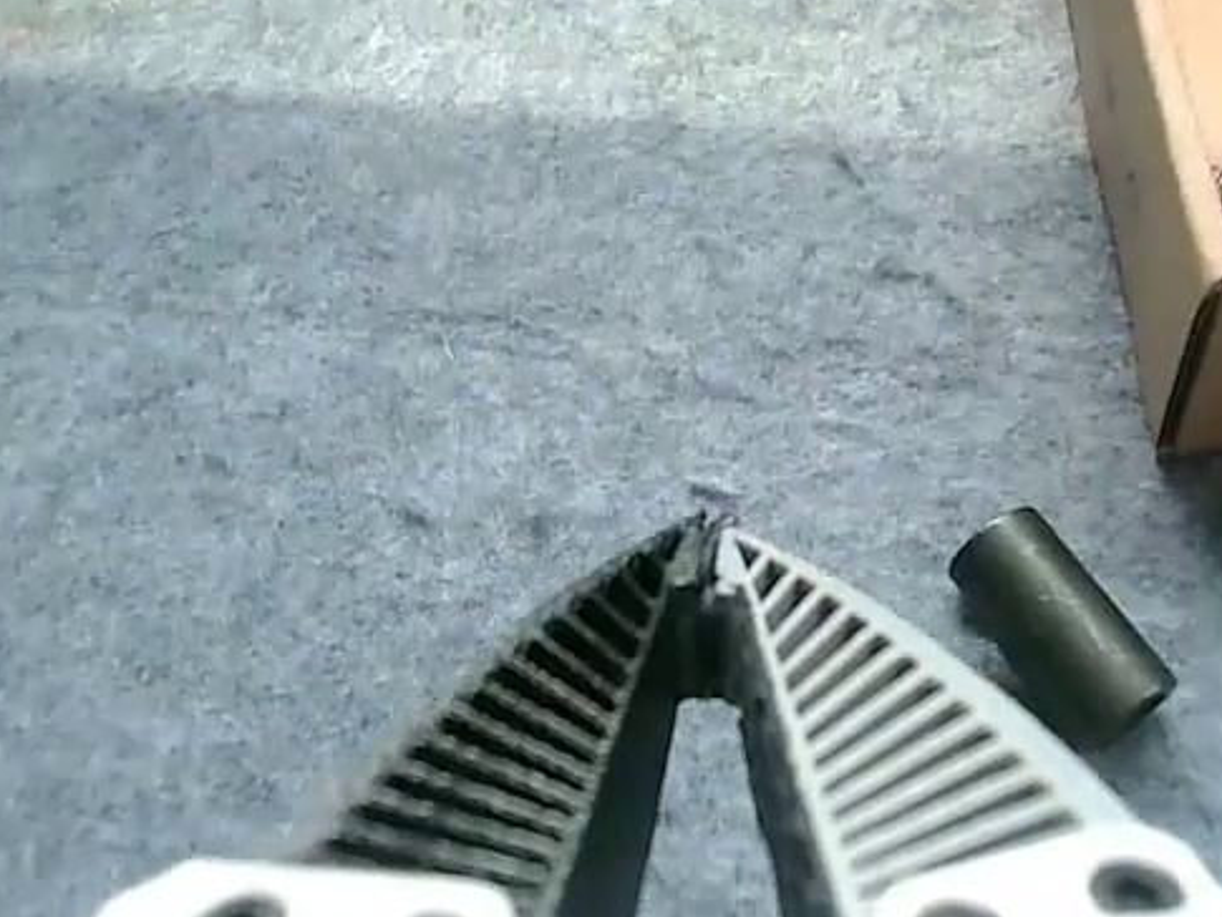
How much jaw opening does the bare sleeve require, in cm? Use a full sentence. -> The real-world width of the bare sleeve is close to 1.8 centimetres.
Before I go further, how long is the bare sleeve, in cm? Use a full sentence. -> Along its longest axis, the bare sleeve measures 3.5 centimetres.
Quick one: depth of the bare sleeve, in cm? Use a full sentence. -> The depth of the bare sleeve is 16.8 centimetres.
